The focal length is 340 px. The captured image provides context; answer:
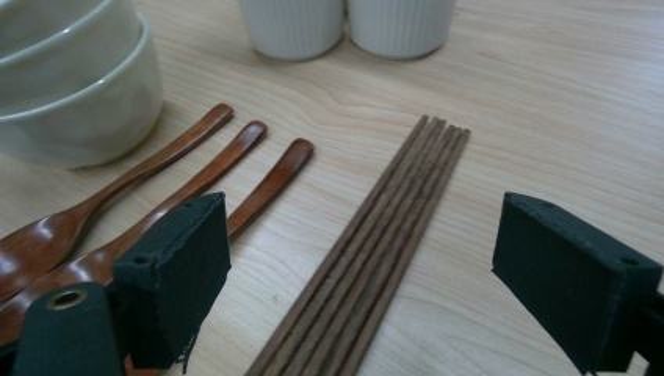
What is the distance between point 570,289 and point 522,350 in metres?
0.095

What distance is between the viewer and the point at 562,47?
0.900 ft

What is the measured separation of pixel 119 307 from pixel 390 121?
20.3cm

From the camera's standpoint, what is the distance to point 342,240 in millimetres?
179

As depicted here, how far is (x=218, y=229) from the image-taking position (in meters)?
0.088

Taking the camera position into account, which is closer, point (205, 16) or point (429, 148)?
point (429, 148)

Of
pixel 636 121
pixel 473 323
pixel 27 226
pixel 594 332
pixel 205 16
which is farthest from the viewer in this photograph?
pixel 205 16

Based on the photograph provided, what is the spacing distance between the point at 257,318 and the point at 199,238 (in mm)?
98

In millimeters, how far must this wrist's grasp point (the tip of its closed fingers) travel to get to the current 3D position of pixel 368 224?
73

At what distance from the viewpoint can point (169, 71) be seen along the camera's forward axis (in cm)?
29.0

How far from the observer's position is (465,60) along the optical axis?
10.72 inches

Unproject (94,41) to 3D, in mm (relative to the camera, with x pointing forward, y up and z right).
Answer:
(165, 72, -116)

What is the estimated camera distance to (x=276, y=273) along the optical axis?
17.4 cm

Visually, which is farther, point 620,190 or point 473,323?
point 620,190

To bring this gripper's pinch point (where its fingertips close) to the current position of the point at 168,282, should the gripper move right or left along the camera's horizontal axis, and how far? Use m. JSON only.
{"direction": "left", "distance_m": 0.040}

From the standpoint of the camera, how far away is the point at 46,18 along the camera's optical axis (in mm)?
149

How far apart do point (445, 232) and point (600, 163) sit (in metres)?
0.109

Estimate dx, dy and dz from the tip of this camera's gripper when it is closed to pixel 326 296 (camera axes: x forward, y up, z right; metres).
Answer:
(0.049, -0.045, -0.011)

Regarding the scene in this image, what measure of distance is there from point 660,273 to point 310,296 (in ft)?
0.420

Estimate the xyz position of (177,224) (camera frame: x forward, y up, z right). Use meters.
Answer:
(0.076, -0.008, -0.034)

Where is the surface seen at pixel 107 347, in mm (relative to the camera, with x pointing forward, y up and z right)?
(49, -23, -33)

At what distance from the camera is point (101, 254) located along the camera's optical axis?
0.173 metres

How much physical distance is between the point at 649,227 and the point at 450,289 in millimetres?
112

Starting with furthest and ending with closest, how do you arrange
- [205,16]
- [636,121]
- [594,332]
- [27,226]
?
[205,16] → [636,121] → [27,226] → [594,332]

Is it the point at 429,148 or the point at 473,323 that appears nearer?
the point at 473,323

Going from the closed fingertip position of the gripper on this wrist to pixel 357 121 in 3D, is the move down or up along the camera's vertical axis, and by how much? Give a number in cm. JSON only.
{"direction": "up", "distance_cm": 5.3}

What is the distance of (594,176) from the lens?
197 mm
